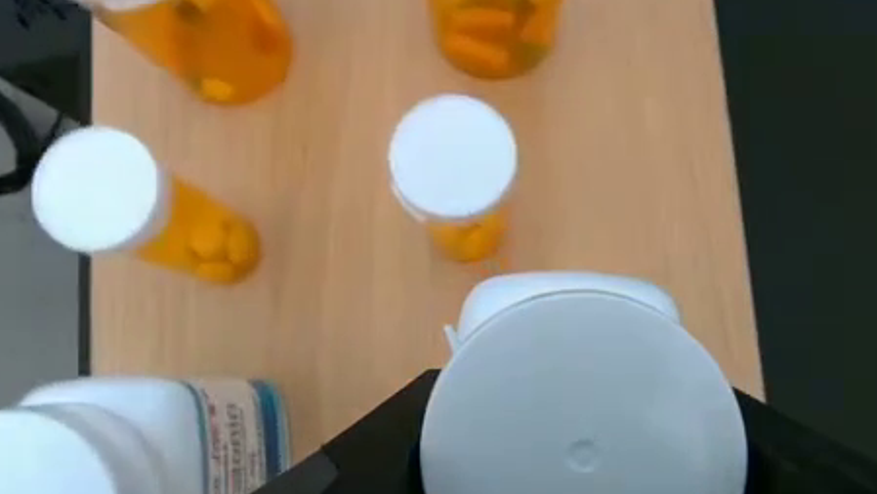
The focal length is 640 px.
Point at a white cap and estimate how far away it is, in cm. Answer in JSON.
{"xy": [98, 184], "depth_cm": 13.0}
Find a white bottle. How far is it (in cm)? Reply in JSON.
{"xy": [112, 450], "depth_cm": 10.6}
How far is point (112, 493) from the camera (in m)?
0.101
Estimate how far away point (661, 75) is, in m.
0.197
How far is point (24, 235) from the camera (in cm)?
110.1
